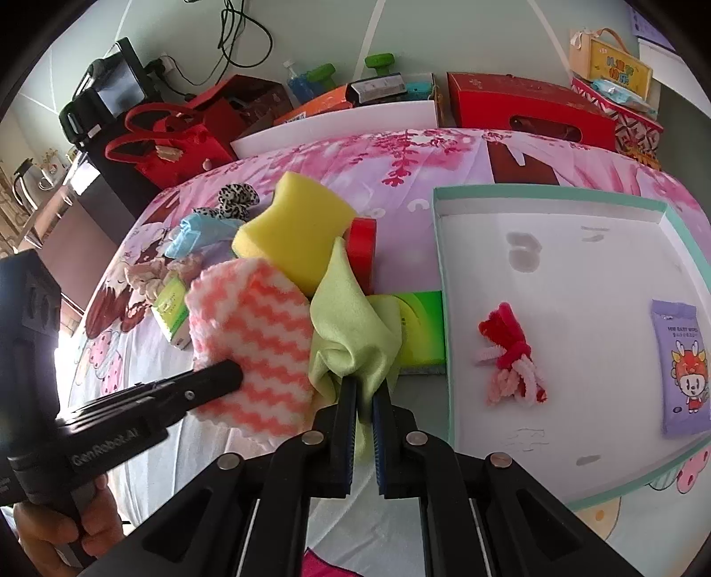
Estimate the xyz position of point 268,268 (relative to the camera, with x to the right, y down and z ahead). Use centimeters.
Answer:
(-5.6, -2.7, 15.9)

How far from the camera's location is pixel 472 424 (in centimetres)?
13.3

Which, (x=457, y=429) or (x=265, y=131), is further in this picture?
(x=265, y=131)

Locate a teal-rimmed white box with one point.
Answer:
(449, 311)

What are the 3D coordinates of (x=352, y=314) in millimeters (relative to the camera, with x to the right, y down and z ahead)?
(-3, 0, 116)

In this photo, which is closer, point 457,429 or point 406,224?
point 457,429

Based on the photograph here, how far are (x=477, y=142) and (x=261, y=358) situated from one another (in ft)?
1.169

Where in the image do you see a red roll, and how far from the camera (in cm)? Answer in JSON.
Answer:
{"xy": [362, 253], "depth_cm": 16.1}

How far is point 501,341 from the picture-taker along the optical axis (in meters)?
0.135

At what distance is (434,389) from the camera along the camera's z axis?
15.1 centimetres

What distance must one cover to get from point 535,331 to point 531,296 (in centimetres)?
2.7

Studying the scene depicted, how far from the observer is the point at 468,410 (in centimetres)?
13.8

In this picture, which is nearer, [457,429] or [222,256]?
[457,429]

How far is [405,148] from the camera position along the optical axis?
305mm

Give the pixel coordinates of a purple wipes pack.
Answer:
[680, 364]

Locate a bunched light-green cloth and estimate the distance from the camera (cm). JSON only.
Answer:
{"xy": [356, 329], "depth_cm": 11.2}

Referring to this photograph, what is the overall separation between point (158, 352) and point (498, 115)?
59.5cm

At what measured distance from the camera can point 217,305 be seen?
0.144 m

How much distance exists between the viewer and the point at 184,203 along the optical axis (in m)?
0.397

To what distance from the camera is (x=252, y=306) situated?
0.499 feet

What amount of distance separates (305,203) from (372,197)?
0.300 feet
